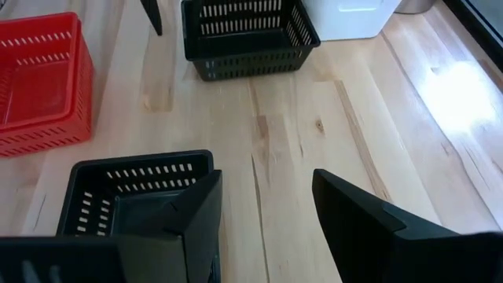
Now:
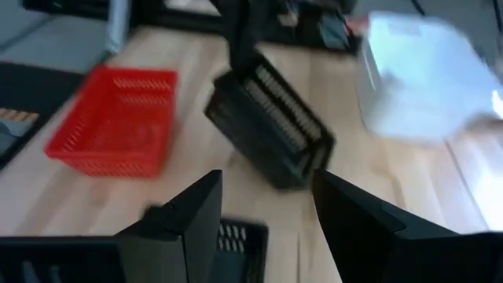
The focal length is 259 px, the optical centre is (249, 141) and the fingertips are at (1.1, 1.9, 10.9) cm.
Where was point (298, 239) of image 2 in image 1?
[252, 162]
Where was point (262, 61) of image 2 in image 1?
out of view
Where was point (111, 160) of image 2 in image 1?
[28, 133]
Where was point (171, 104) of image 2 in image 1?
[79, 53]
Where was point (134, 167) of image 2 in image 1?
[58, 134]
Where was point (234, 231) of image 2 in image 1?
[181, 168]
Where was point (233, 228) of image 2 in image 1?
[180, 166]
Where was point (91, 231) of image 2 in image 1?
[28, 214]
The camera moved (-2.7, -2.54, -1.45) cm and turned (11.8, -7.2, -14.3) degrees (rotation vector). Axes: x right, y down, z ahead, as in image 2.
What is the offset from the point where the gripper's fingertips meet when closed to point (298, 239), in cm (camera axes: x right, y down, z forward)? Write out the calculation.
In image 1: (252, 162)
Lens distortion: small
Without the rotation = (252, 162) rotated by (-11.8, 7.2, 14.3) degrees = (273, 222)
Parallax in x = 273 − 298 = -25 px
Pixels from centre = 273 − 249 = 24 px
Depth = (focal length × move right − pixels from centre × move ahead) ÷ parallax = (259 × (-2.7) − 24 × (-1.45)) ÷ (-25) = (-699.3 − (-34.8)) ÷ (-25) = -664.5 ÷ (-25) = 26.6 cm
Right of the camera = (x − centre x) × depth ÷ focal length = (298 − 249) × 26.6 ÷ 259 = 5.0 cm
Down from the camera = (y − centre y) × depth ÷ focal length = (239 − 141) × 26.6 ÷ 259 = 10.1 cm
From the fingertips = (right, down, depth) − fingertips = (5.0, 10.1, 26.6) − (1.1, 1.9, 10.9) = (3.9, 8.2, 15.7) cm
Would closing now pinch that exact spot? no
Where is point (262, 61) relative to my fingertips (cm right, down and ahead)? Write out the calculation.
In image 1: out of view, so can't triangulate
Depth by eye ≈ 28.5 cm
Right of the camera = (x − centre x) × depth ÷ focal length = (262 − 249) × 28.5 ÷ 259 = 1.4 cm
Down from the camera = (y − centre y) × depth ÷ focal length = (61 − 141) × 28.5 ÷ 259 = -8.8 cm
From the fingertips = (right, down, depth) − fingertips = (1.4, -8.8, 28.5) − (1.1, 1.9, 10.9) = (0.3, -10.7, 17.6) cm
Would closing now pinch that exact spot? no
